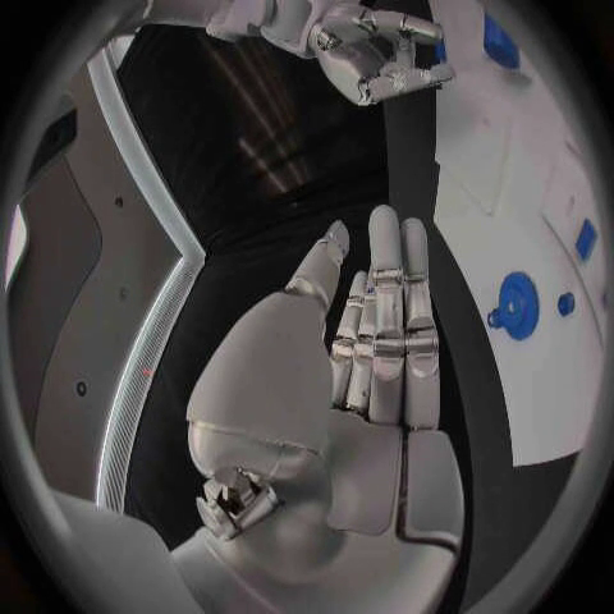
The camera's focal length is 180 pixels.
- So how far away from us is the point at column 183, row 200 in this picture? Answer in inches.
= 53
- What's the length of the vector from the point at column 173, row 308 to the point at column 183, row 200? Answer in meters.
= 0.87
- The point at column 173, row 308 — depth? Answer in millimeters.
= 1397
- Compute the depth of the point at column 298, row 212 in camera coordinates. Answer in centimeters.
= 131
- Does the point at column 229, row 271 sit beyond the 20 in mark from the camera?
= yes
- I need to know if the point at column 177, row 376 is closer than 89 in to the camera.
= yes
